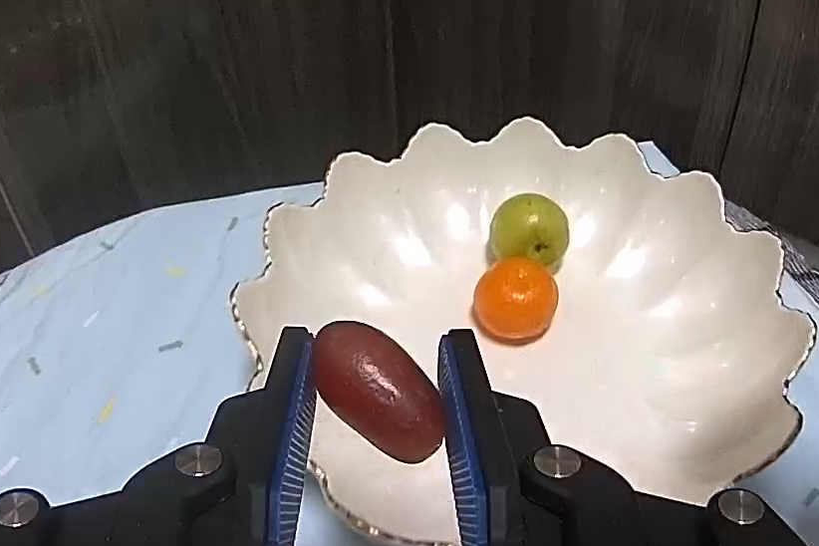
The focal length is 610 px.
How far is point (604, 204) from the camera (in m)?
0.367
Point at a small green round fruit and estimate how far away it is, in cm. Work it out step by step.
Pixel: (529, 227)
Edge pixels: (490, 224), (569, 237)
Span in the image = √((569 - 490)² + (237 - 224)²) = 80 px
Real span ≈ 4.7 cm
Distance = focal length × real span / span in the image = 610 × 4.7 / 80 = 35.8 cm
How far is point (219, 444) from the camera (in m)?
0.081
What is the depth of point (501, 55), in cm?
58.2
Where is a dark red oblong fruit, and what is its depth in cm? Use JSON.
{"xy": [380, 392], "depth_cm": 10.3}
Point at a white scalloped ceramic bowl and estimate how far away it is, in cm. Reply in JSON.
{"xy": [683, 362], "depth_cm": 29.2}
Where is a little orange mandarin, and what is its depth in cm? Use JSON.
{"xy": [516, 299], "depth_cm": 30.7}
